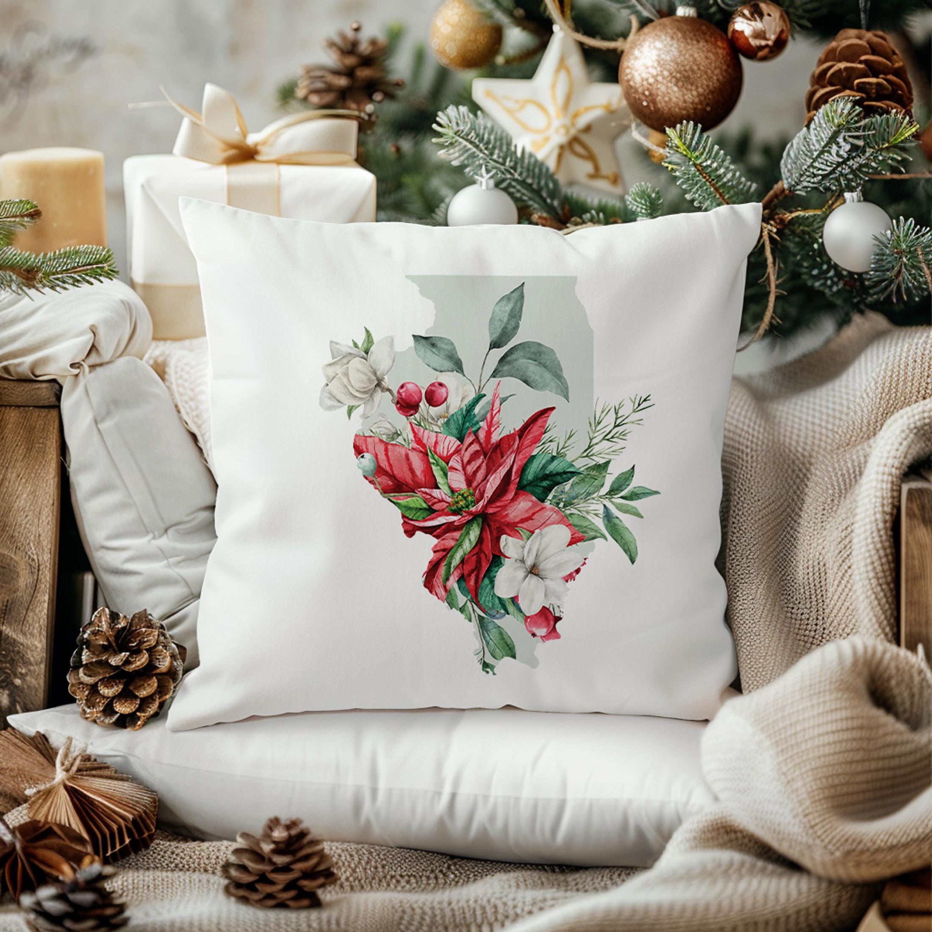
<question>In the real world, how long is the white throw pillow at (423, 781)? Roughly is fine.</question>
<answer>It measures roughly 0.5 meters.</answer>
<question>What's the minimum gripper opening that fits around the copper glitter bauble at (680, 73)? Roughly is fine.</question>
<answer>roughly 0.1 meters</answer>
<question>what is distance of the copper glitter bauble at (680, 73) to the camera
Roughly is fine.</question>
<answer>Looks like 1.2 meters.</answer>
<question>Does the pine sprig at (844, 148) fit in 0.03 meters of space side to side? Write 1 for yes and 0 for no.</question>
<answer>0</answer>
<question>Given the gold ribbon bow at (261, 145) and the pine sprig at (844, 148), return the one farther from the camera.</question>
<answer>My answer is the gold ribbon bow.</answer>
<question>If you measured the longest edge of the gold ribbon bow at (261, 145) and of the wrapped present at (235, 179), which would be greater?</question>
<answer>The wrapped present is the bigger object.</answer>
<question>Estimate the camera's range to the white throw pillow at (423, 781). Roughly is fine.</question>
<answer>1.0 meters from the camera.</answer>
